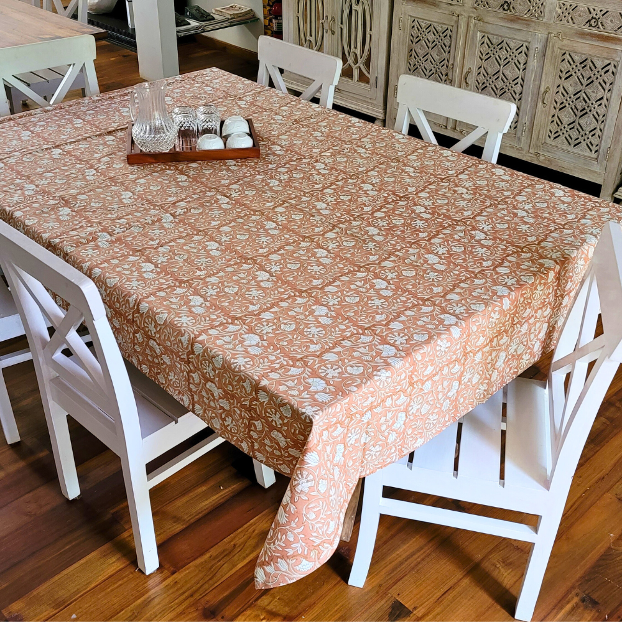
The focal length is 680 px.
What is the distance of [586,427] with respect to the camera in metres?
1.19

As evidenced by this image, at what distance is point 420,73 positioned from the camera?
343cm

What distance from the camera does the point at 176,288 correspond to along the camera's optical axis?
129cm

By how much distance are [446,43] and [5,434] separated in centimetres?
259

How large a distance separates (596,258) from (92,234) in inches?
40.5

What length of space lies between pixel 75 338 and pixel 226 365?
1.27 ft

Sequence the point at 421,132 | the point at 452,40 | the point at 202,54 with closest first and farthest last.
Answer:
the point at 421,132 < the point at 452,40 < the point at 202,54

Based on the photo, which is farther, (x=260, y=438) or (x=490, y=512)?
(x=490, y=512)

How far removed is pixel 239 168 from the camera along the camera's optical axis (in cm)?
178

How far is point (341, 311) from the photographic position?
4.02 ft

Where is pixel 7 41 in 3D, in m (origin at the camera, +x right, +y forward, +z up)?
(-1.08, 2.43, 0.96)

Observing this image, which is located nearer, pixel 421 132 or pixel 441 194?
pixel 441 194

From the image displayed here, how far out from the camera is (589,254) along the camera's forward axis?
4.72 feet

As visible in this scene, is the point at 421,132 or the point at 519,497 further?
the point at 421,132

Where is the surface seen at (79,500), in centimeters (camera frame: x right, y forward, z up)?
(-58, 171, -48)

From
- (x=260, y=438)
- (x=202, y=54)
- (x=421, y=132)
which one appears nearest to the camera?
(x=260, y=438)

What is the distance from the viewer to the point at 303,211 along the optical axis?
157 cm

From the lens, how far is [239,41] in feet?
16.3

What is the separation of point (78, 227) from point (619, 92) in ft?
7.33

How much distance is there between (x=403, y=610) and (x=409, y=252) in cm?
77

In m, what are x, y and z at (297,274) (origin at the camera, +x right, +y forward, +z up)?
(-0.03, 1.34, 0.07)

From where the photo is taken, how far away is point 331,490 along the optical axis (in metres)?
1.08

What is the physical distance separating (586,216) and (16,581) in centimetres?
152
